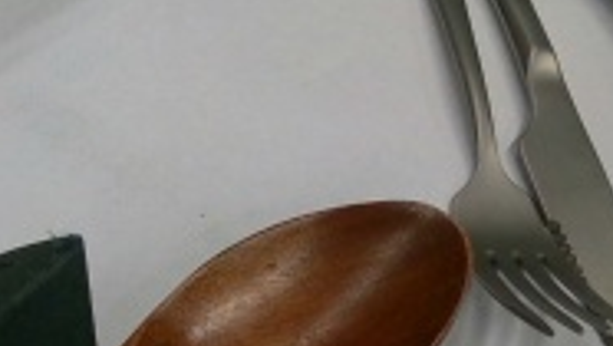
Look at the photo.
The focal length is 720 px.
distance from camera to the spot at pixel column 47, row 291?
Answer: Estimated at 7.7 cm.
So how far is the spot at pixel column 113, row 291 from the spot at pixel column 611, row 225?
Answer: Best guess: 11.2 cm.
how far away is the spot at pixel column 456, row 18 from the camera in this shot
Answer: Close to 21.2 cm.
